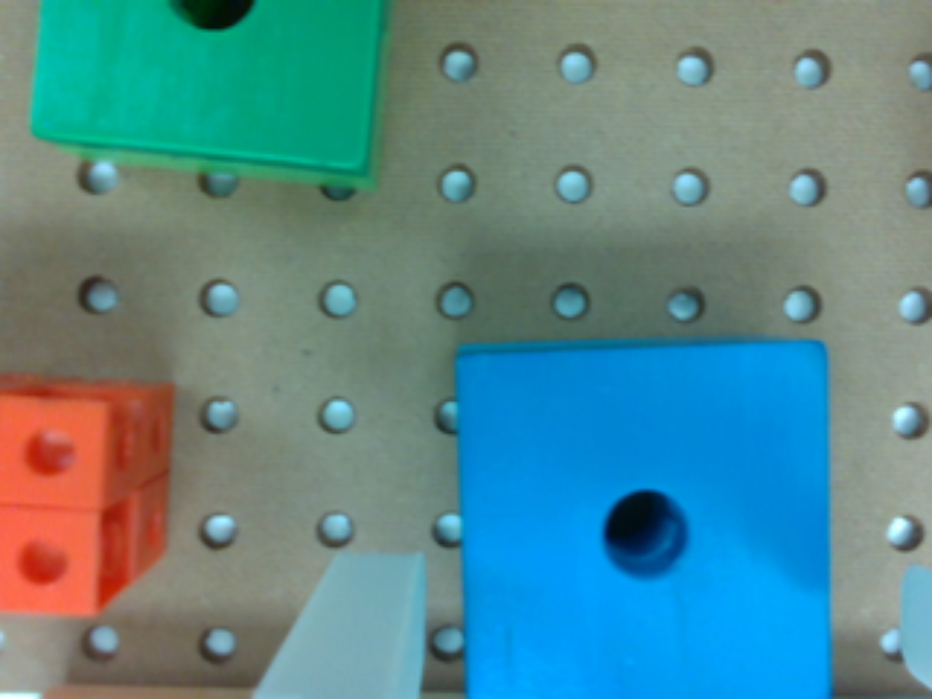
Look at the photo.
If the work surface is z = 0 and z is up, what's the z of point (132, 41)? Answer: 3.1cm
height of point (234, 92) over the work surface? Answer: 3.1cm
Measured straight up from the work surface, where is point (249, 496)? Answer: 0.0cm
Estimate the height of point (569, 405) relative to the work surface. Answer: 3.0cm
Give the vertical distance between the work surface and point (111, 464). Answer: 3.5cm
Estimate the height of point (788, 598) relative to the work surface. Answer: 3.0cm
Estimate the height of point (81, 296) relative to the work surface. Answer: 0.0cm
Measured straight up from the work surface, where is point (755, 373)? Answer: 3.1cm
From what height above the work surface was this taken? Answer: 19.4cm
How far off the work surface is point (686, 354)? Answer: 3.1cm
